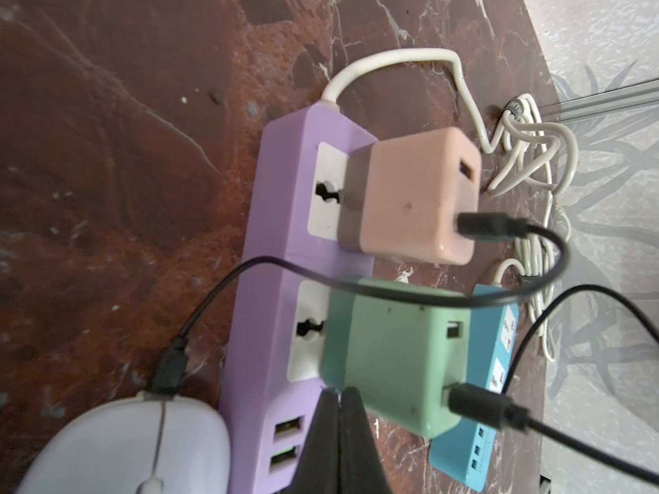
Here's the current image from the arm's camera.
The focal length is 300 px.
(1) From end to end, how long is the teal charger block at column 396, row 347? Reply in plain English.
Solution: I'd say 49 mm.
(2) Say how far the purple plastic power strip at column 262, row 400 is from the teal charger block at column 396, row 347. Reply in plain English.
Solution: Around 47 mm.
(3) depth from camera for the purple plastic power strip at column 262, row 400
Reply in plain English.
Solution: Around 97 mm.
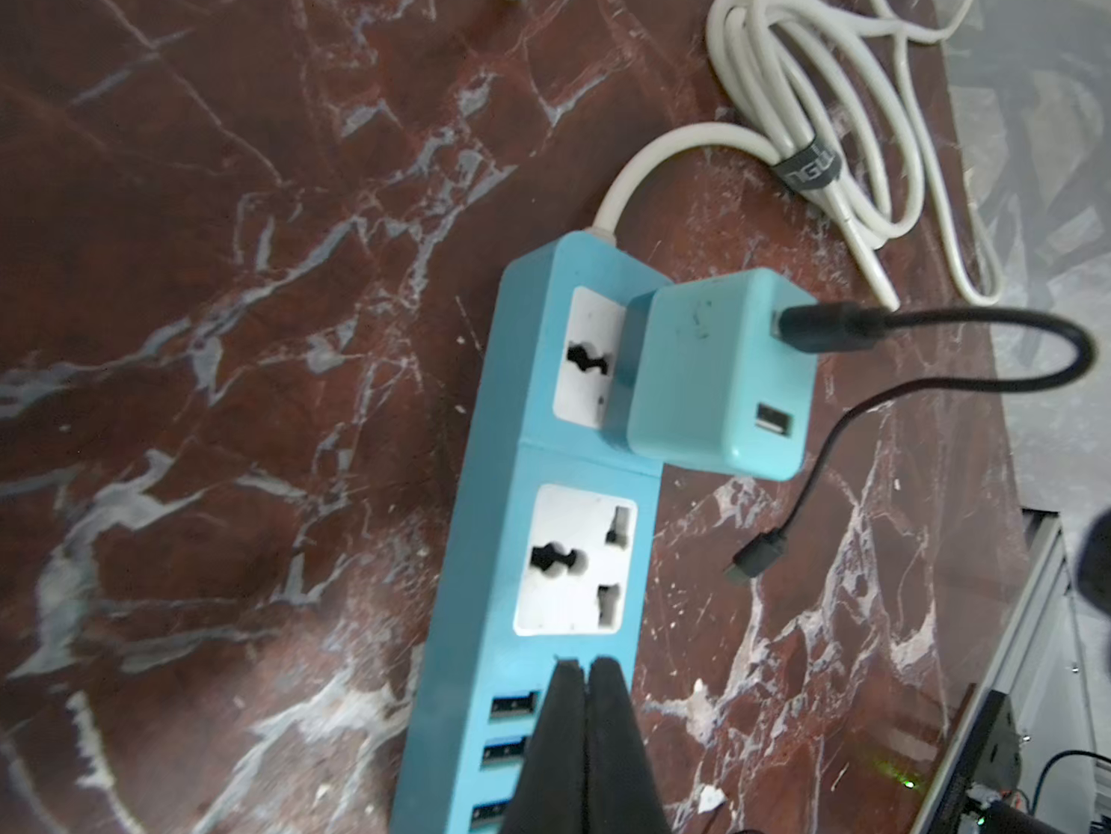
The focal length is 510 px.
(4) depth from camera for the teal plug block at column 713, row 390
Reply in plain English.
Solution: Around 105 mm.
